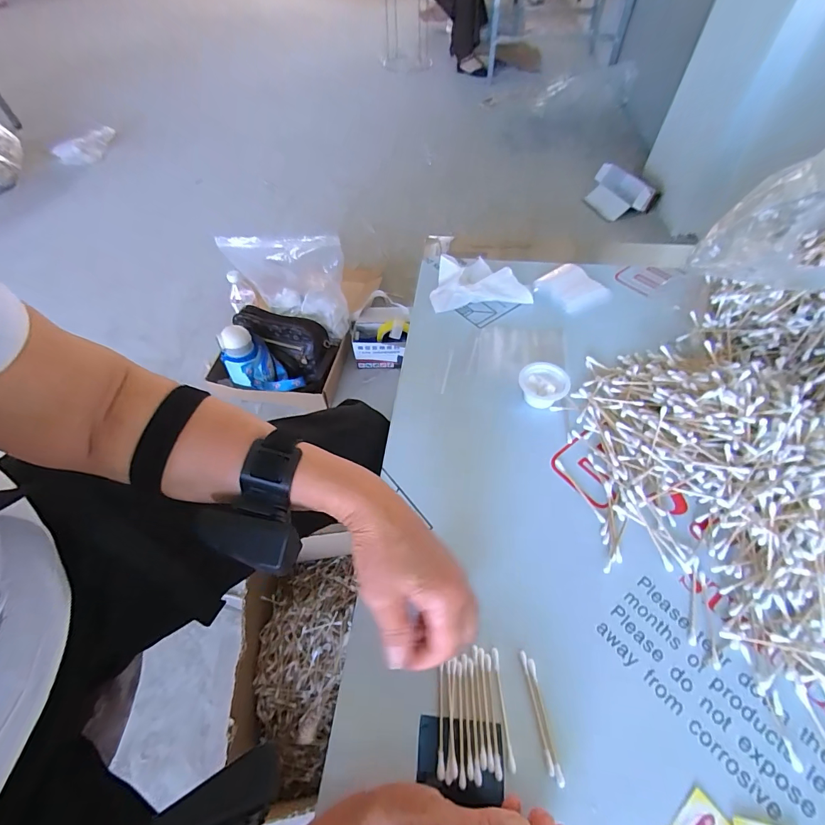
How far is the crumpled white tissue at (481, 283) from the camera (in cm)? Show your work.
Edge pixels: (429, 300), (529, 290)
Real size ≈ 14.5 cm
Apparent size = √((529 - 429)² + (300 - 290)²) = 100 px
Focal length ≈ 390 px
Distance from the camera = focal length · real size / apparent size = 390 · 14.5 / 100 = 56.5 cm
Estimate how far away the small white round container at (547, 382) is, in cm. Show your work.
Edge pixels: (519, 385), (570, 385)
Real size ≈ 5.9 cm
Apparent size = 570 - 519 = 51 px
Distance from the camera = focal length · real size / apparent size = 390 · 5.9 / 51 = 45.1 cm
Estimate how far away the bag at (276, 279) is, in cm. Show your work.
Edge pixels: (216, 245), (341, 245)
Real size ≈ 31.7 cm
Apparent size = 341 - 216 = 125 px
Distance from the camera = focal length · real size / apparent size = 390 · 31.7 / 125 = 98.9 cm
